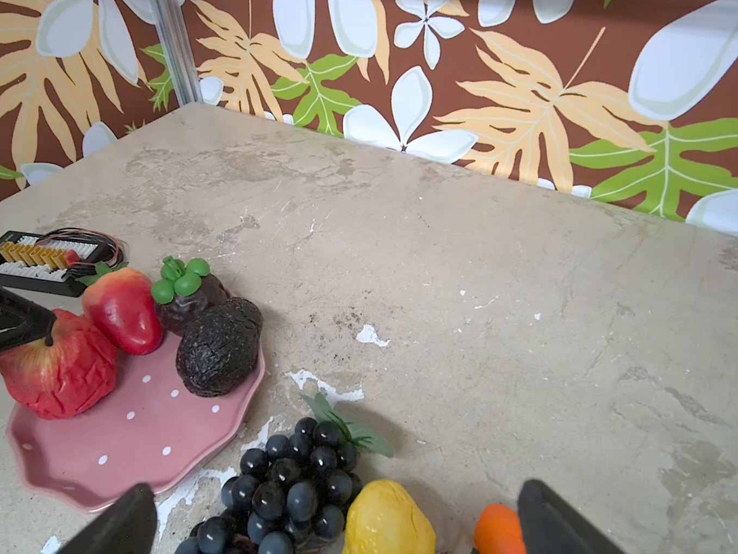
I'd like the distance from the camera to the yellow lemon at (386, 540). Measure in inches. 7.5 inches
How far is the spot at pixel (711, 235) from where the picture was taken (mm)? 471 millimeters
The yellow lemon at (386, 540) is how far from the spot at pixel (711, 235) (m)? 0.507 meters
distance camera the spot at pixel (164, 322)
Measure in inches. 11.4 inches
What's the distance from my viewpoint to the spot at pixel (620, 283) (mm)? 409 millimeters
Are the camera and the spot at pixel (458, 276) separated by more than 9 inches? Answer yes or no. Yes
